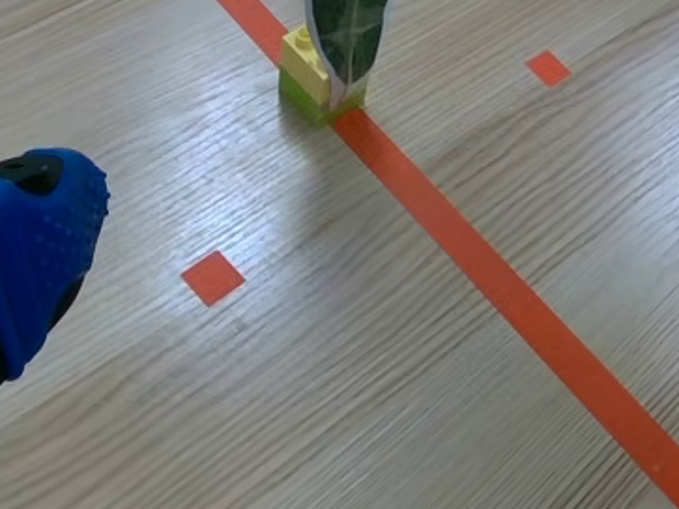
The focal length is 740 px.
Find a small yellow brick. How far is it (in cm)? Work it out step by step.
Location: (302, 60)
Endpoints: (288, 34), (322, 107)
Size in the image = sqrt((322 - 288)^2 + (107 - 34)^2) = 81 px
Physical size: about 3.8 cm
Depth = focal length * physical size / size in the image = 740 * 3.8 / 81 = 34.7 cm
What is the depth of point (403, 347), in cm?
30.8
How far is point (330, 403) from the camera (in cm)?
29.2
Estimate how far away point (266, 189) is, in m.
0.343
